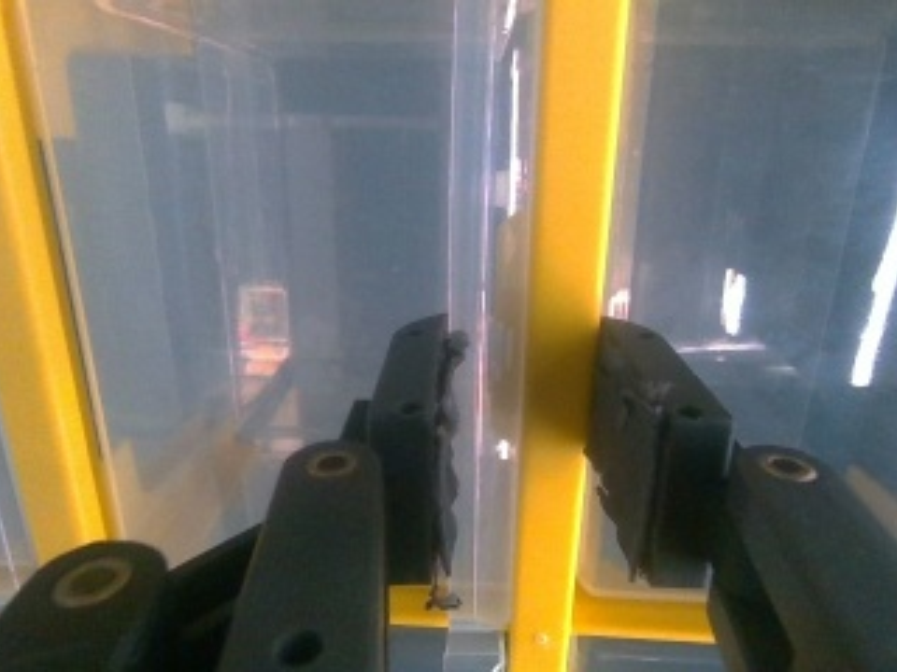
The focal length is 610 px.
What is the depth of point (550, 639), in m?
0.121
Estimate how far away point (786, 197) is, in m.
0.170
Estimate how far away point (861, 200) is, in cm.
16.8
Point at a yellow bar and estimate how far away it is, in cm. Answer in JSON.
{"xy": [562, 281], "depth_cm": 9.5}
